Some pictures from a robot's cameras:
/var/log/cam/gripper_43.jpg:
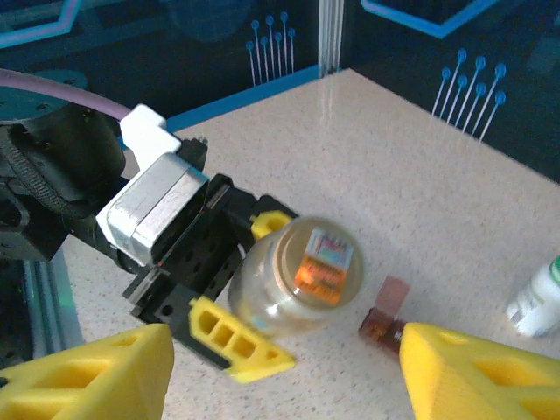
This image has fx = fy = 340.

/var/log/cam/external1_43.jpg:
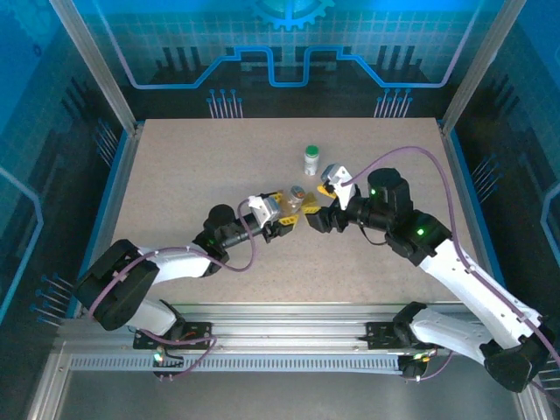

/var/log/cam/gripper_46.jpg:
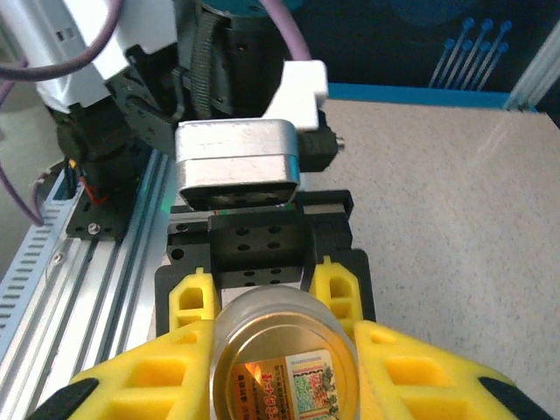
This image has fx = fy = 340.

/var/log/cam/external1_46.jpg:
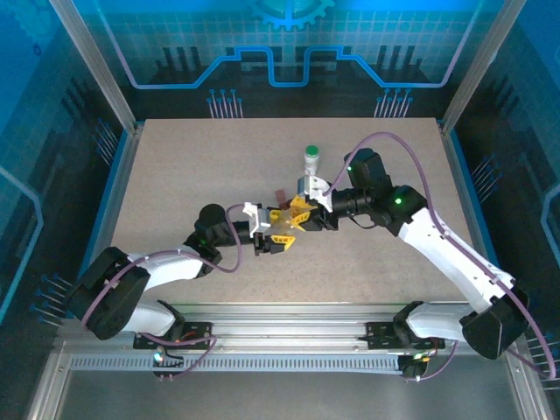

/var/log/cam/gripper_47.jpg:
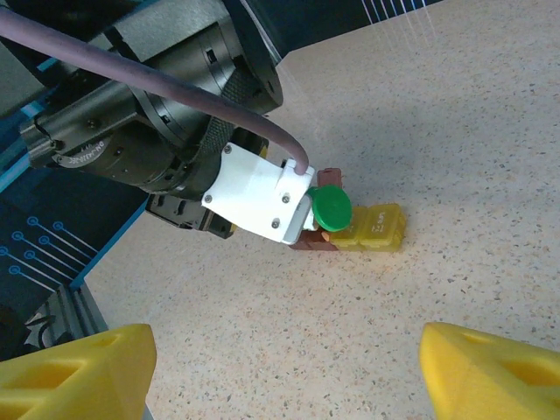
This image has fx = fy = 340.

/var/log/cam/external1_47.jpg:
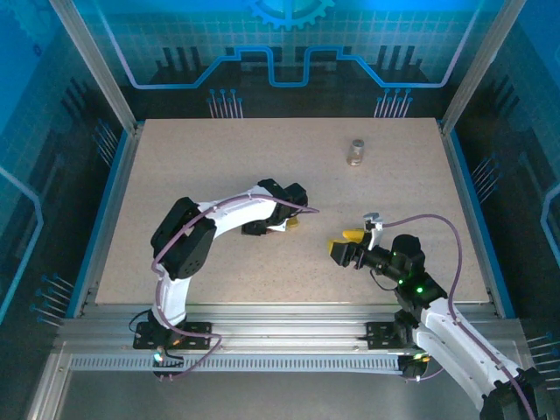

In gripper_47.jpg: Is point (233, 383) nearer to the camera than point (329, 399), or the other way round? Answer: Point (329, 399).
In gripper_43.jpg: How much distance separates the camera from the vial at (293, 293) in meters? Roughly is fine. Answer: 0.13 m.
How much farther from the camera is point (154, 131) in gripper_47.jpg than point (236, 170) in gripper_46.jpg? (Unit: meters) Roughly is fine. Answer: 0.08 m.
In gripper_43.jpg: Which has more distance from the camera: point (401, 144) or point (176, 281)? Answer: Point (401, 144).
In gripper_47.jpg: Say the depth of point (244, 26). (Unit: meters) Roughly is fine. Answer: 0.16 m.
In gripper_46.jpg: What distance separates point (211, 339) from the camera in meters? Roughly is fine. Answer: 0.08 m.
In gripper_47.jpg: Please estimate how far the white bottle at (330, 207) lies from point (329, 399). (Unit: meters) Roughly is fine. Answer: 0.14 m.
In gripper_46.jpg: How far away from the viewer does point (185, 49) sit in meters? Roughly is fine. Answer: 0.20 m.
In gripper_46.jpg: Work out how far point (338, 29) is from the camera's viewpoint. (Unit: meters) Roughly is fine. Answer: 0.63 m.
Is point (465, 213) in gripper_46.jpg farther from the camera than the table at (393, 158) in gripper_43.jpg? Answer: Nope.
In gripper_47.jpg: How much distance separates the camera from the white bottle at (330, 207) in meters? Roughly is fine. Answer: 0.26 m.
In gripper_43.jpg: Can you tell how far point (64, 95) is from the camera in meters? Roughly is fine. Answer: 0.16 m.
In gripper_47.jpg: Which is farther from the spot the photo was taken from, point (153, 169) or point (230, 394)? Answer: Point (230, 394).
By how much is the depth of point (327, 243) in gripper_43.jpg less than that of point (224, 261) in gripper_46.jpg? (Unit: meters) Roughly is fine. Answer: 0.05 m.
